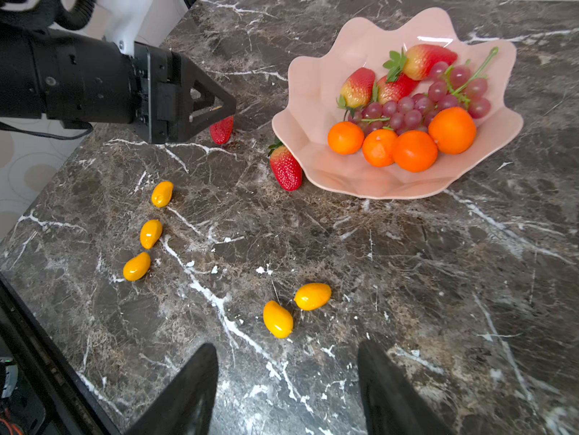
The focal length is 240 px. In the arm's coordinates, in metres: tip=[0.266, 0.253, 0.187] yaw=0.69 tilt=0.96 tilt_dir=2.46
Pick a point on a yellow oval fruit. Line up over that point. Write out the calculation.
Yellow oval fruit: pixel (277, 318)
Where the gripper would land: (333, 347)
Gap right in the image ≈ -0.054 m
Gap up in the image ≈ 0.026 m
Image right, in the arm's axes = (cos(yaw), sin(yaw)) = (cos(0.69), sin(0.69)) = (0.771, 0.637)
Image up, in the arm's axes = (-sin(yaw), cos(yaw)) = (-0.637, 0.771)
Move = gap right * image right + gap up * image up = -0.054 * (0.771, 0.637) + 0.026 * (-0.637, 0.771) = (-0.058, -0.014) m
Goal = tip + move = (0.266, 0.253) + (-0.058, -0.014) = (0.208, 0.239) m
Distance to move = sqrt((-0.058)^2 + (-0.014)^2) = 0.060 m
Lined up already (within 0.02 m)? 0.060 >= 0.02, so no
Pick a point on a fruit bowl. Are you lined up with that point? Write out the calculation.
Fruit bowl: pixel (345, 174)
Where the gripper would land: (333, 347)
Gap right in the image ≈ 0.032 m
Gap up in the image ≈ 0.172 m
Image right, in the arm's axes = (cos(yaw), sin(yaw)) = (cos(0.69), sin(0.69)) = (0.771, 0.637)
Image up, in the arm's axes = (-sin(yaw), cos(yaw)) = (-0.637, 0.771)
Move = gap right * image right + gap up * image up = 0.032 * (0.771, 0.637) + 0.172 * (-0.637, 0.771) = (-0.085, 0.153) m
Goal = tip + move = (0.266, 0.253) + (-0.085, 0.153) = (0.181, 0.406) m
Distance to move = sqrt((-0.085)^2 + 0.153^2) = 0.175 m
Lined up (within 0.02 m)? 0.175 >= 0.02, so no
